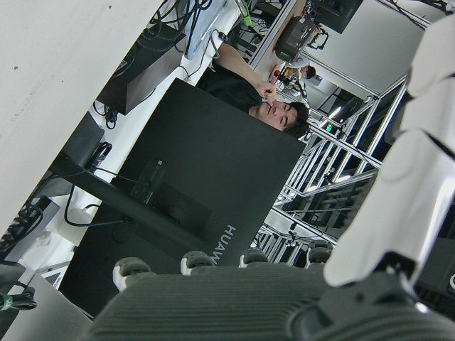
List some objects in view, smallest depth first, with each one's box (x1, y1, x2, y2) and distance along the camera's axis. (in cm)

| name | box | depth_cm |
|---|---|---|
| black box | [97, 25, 185, 114] | 63.7 |
| black cable | [0, 204, 43, 254] | 64.0 |
| black cable | [0, 288, 37, 310] | 64.4 |
| black computer monitor | [60, 80, 304, 315] | 67.1 |
| black cable | [92, 102, 119, 130] | 72.6 |

